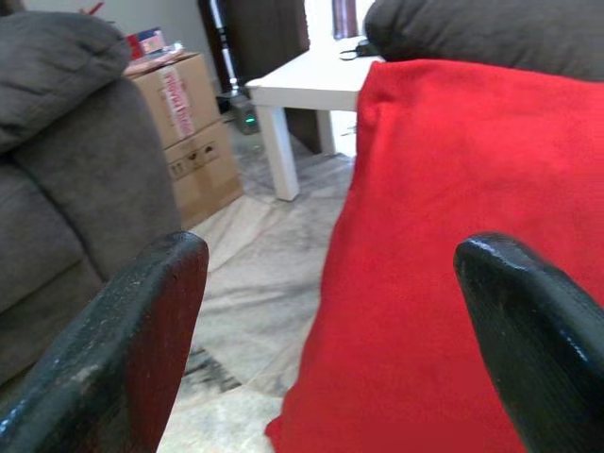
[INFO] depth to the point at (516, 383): 7.4 centimetres
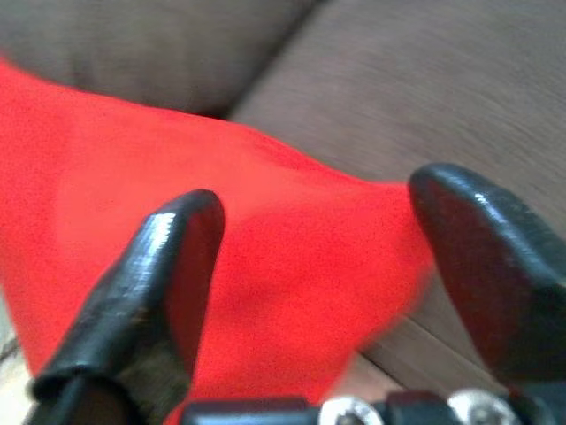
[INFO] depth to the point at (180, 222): 7.3 centimetres
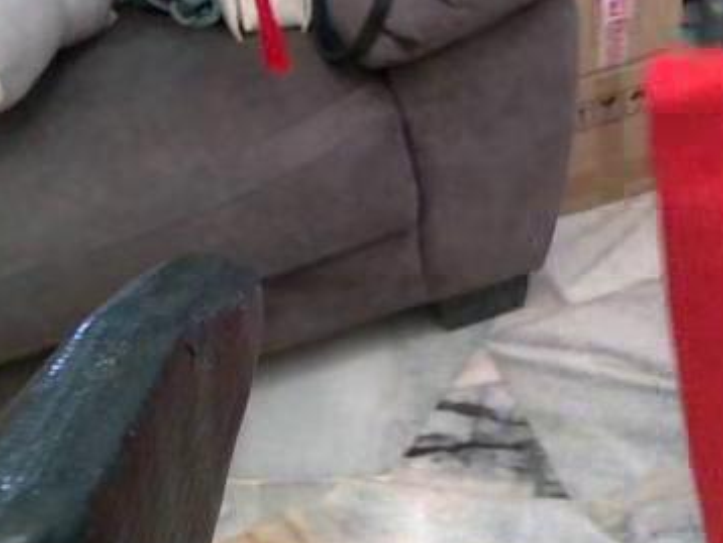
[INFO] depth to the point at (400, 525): 94.0 centimetres
